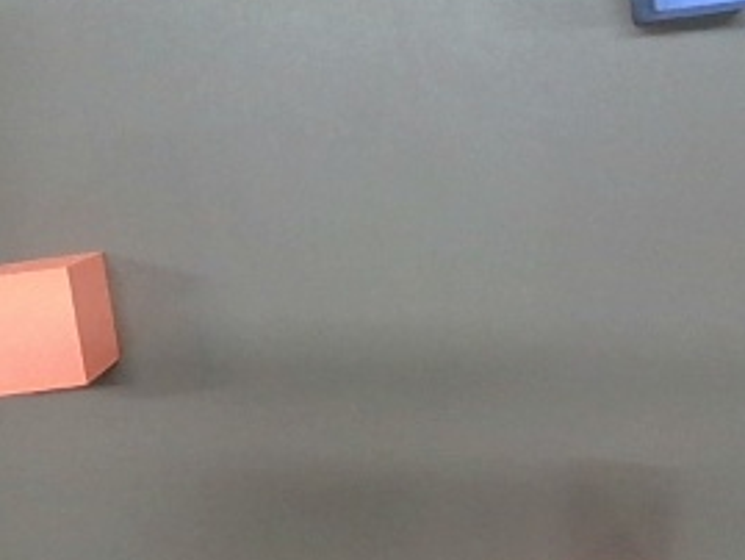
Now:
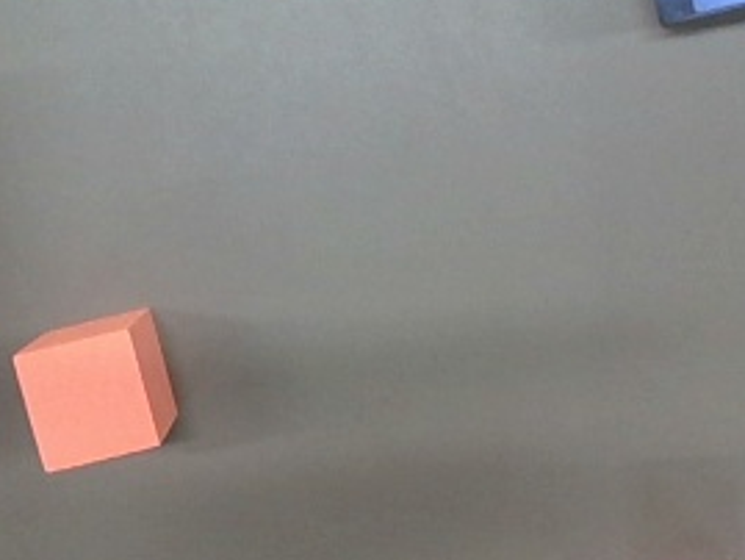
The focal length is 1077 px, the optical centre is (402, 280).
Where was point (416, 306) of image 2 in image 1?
[362, 279]
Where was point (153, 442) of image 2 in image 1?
[81, 380]
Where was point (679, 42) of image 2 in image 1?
[651, 42]
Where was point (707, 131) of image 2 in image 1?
[671, 135]
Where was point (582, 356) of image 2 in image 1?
[523, 347]
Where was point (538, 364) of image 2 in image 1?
[478, 350]
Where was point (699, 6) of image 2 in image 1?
[661, 6]
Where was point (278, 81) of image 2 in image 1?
[246, 43]
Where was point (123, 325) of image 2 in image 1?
[65, 264]
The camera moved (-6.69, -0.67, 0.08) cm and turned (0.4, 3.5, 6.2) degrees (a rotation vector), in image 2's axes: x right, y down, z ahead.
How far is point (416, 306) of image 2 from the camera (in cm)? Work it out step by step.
Match in image 1: (362, 279)
Lens distortion: small
With the camera's turn undone = (362, 279) rotated by (-0.4, -3.5, -6.2) degrees = (297, 294)
Parallax in x = 297 - 416 = -119 px
Pixels from centre = 297 - 402 = -105 px
Depth = (focal length * move right - pixels from centre * move ahead) / parallax = (1077 * (-6.69) - (-105) * 0.08) / (-119) = (-7205.13 - (-8.4)) / (-119) = -7196.73 / (-119) = 60.5 cm
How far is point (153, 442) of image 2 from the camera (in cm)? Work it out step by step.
Match in image 1: (81, 380)
Lens distortion: small
With the camera's turn undone = (81, 380) rotated by (-0.4, -3.5, -6.2) degrees = (21, 428)
Parallax in x = 21 - 153 = -132 px
Pixels from centre = 21 - 402 = -381 px
Depth = (focal length * move right - pixels from centre * move ahead) / parallax = (1077 * (-6.69) - (-381) * 0.08) / (-132) = (-7205.13 - (-30.48)) / (-132) = -7174.65 / (-132) = 54.4 cm
